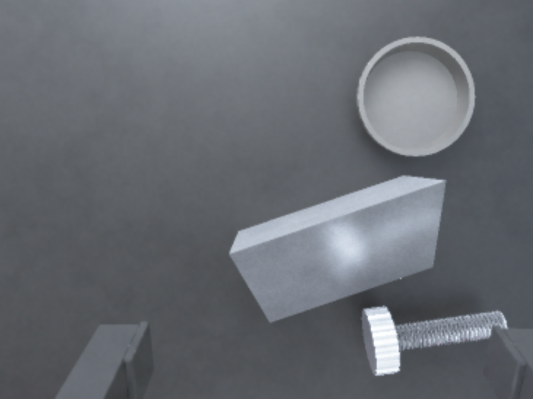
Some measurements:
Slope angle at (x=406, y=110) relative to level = 0°
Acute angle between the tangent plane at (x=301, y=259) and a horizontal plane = 49°
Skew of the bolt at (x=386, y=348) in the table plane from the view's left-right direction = 7°
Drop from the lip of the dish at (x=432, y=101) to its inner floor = 10 mm
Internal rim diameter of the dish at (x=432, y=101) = 48 mm
